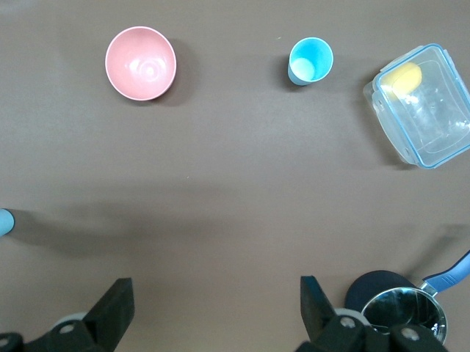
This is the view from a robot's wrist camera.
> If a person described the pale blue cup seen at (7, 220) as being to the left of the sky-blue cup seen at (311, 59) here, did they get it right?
Yes
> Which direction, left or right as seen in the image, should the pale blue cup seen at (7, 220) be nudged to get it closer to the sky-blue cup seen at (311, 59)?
Right
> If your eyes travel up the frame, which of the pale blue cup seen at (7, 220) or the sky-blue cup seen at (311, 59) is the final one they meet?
The sky-blue cup
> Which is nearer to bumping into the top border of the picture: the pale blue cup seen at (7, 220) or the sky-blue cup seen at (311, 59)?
The sky-blue cup
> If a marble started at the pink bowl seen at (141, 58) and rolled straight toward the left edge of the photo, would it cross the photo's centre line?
No
